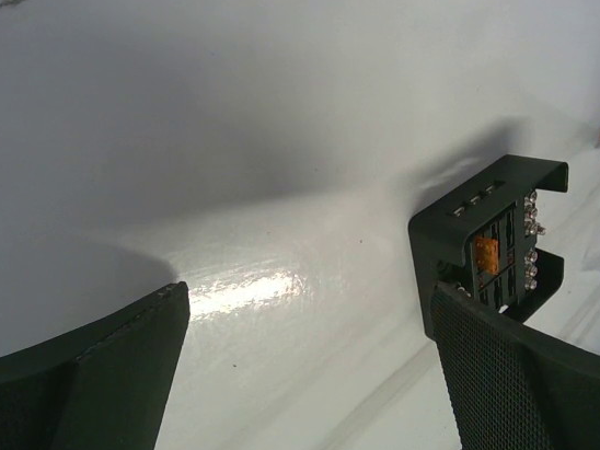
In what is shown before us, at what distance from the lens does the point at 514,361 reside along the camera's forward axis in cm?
8.4

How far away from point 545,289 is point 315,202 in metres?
0.169

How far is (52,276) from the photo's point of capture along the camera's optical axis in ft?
0.424

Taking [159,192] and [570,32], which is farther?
[570,32]

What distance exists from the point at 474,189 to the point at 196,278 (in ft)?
0.483

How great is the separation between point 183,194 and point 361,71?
8.6cm

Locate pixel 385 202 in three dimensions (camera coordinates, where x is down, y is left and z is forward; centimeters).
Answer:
(-1.1, -4.0, 20.0)

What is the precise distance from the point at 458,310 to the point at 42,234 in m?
0.122

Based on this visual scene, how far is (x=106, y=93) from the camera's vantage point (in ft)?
0.409

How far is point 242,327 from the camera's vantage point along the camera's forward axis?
0.571 ft

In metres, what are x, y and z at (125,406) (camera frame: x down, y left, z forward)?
(0.044, 0.043, 0.104)

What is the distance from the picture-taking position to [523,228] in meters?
0.227

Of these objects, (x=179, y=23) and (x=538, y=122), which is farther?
(x=538, y=122)

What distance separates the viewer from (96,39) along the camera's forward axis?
0.120 metres

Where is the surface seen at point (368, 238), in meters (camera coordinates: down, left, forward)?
(0.006, -0.032, 0.201)

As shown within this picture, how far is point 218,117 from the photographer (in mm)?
145

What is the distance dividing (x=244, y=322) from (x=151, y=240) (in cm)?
5.4

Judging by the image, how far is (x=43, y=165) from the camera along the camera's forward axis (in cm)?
12.1

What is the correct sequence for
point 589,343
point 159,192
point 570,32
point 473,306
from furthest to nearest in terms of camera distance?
point 589,343
point 570,32
point 159,192
point 473,306

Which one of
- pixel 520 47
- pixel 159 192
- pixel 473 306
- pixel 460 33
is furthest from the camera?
pixel 520 47

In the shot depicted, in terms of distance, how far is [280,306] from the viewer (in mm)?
182

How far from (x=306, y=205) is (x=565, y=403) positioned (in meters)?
0.122
